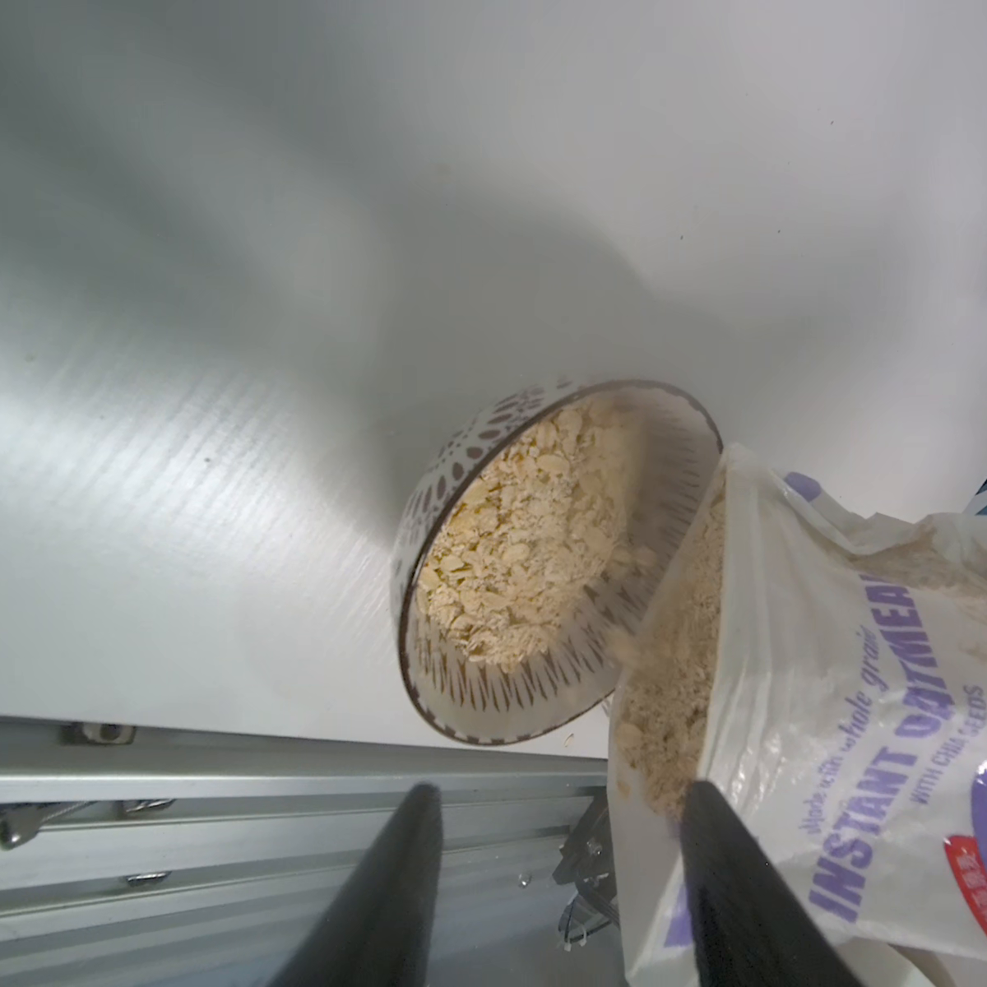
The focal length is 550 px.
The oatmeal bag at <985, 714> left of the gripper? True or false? false
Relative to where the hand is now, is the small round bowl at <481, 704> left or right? left
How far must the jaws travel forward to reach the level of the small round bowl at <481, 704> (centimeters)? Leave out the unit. 6.5
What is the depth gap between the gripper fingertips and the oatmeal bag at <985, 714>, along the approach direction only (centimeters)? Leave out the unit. 2.6
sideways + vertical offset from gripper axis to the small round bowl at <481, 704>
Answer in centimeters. left: 2.4, then down: 4.7
